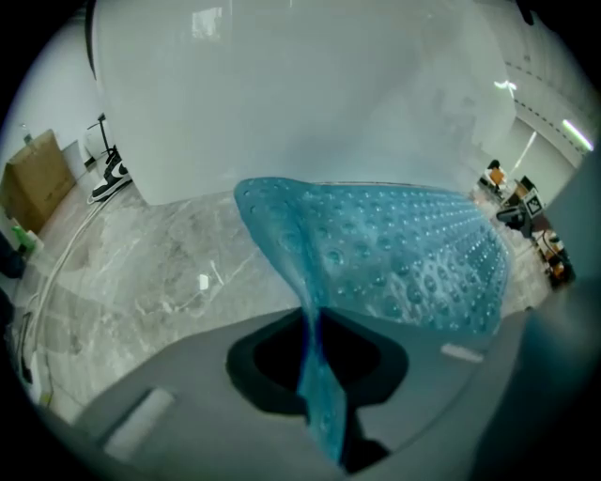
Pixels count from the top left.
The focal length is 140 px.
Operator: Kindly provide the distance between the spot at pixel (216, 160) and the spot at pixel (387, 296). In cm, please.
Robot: 34.6
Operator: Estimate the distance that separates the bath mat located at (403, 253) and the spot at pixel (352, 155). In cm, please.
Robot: 22.1
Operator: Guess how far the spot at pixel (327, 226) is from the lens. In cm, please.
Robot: 18.8
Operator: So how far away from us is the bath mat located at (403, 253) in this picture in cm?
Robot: 21.5
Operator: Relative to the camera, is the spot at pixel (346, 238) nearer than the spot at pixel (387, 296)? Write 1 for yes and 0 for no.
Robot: 0
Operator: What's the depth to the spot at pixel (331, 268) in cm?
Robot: 15.2
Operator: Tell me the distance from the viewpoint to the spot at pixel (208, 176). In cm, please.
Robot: 22.0
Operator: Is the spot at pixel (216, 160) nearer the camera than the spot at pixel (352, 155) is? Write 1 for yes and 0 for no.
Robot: 1
